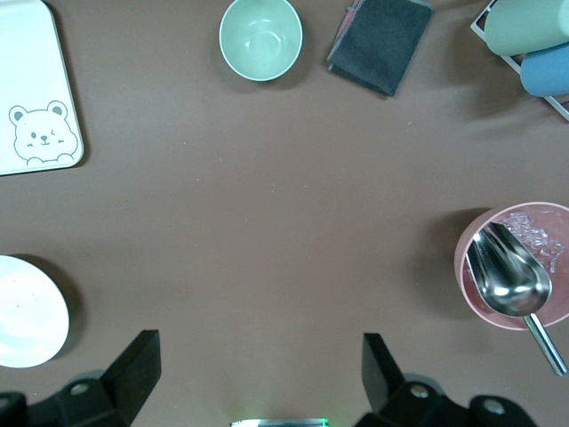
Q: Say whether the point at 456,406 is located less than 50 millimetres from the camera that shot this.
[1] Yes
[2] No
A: 2
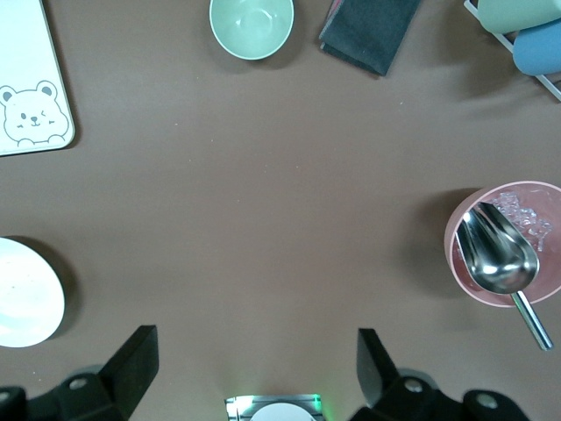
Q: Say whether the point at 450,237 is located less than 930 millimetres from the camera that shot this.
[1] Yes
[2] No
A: 1
